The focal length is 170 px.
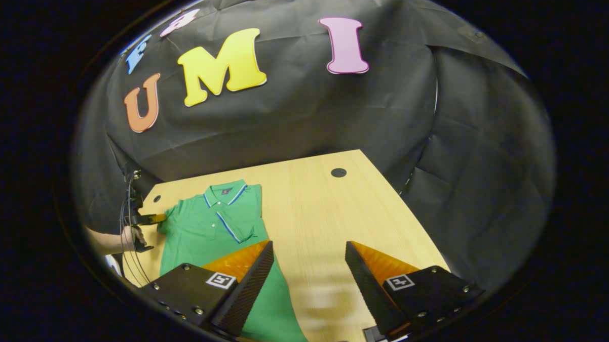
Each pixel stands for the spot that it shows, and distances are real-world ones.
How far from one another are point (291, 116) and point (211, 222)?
0.484m

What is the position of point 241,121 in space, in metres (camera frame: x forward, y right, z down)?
(0.551, -0.236, -0.210)

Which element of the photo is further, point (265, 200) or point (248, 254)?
point (265, 200)

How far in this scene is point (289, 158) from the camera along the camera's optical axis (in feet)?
2.198

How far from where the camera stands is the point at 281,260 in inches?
11.67

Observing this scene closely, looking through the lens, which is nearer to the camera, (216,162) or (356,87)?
(356,87)

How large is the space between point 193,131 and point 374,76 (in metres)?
0.749

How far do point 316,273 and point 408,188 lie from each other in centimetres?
81.7

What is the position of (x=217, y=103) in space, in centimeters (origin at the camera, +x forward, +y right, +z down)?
(50.0, -33.0, -28.5)

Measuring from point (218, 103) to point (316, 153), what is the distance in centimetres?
45.9

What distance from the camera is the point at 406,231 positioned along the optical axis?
0.295 metres

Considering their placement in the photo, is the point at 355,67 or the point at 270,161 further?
the point at 270,161

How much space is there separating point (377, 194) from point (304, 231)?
23.4cm

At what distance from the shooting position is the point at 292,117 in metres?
0.563

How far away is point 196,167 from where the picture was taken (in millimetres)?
640

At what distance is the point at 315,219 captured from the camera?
38.7cm

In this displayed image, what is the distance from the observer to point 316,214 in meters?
0.401

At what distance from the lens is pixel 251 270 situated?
86 millimetres

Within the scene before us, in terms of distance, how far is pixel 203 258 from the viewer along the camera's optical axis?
11.68 inches

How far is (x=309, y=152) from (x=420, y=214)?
0.760 metres

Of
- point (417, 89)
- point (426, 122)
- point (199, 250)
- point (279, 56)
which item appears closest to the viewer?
point (199, 250)

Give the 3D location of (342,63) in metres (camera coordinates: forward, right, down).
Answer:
(0.443, 0.128, -0.427)

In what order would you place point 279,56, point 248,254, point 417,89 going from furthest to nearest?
1. point 417,89
2. point 279,56
3. point 248,254
